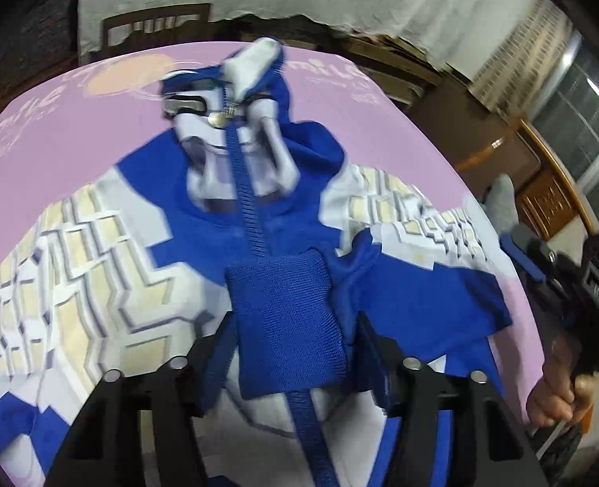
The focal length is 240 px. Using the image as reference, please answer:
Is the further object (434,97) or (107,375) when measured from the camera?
(434,97)

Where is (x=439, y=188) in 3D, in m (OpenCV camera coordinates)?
(0.185, -0.075, 0.276)

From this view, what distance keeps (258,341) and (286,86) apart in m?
0.252

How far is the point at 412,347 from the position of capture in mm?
140

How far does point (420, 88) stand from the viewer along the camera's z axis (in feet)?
3.767

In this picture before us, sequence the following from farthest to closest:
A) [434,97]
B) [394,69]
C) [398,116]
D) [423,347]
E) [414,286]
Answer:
[434,97], [394,69], [398,116], [414,286], [423,347]

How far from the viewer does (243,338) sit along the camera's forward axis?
110 millimetres

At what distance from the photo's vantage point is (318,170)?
17.8 centimetres

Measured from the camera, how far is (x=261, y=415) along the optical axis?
3.81 inches

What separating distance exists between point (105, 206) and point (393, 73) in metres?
1.453

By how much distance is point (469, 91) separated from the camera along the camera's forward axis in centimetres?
93.9

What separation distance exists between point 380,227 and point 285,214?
76 millimetres

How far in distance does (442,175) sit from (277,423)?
35.7 centimetres

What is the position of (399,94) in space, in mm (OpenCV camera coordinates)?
(602, -911, 1170)

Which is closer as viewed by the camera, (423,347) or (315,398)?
(315,398)

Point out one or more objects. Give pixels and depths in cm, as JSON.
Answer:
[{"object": "jacket", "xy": [100, 271], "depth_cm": 10.8}]

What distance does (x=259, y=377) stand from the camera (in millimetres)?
103

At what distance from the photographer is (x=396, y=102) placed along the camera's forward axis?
1.263 m
